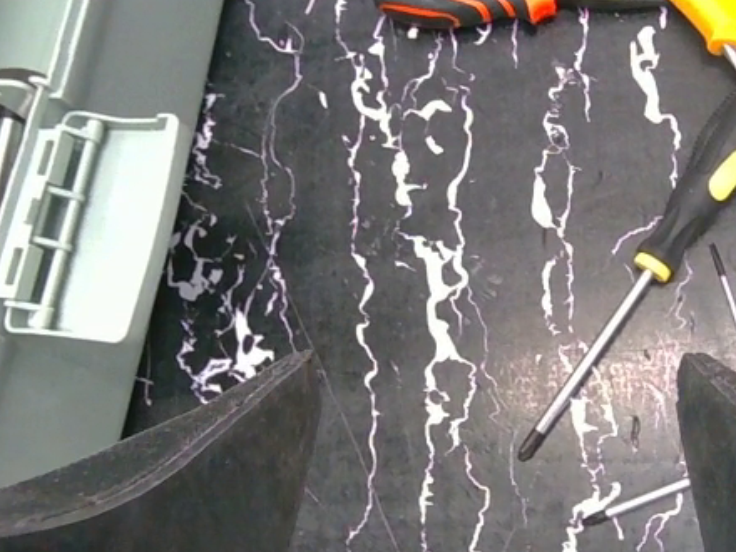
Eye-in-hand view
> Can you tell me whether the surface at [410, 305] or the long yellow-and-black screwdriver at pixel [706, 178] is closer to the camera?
The nearer one is the long yellow-and-black screwdriver at pixel [706, 178].
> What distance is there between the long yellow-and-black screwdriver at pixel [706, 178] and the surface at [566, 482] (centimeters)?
My estimate is 14.4 cm.
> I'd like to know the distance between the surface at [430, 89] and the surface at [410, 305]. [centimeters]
They're about 11.4 cm apart.
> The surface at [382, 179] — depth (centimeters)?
37.1 cm or so.
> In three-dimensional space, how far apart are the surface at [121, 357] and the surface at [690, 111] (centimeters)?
roughly 29.3 cm
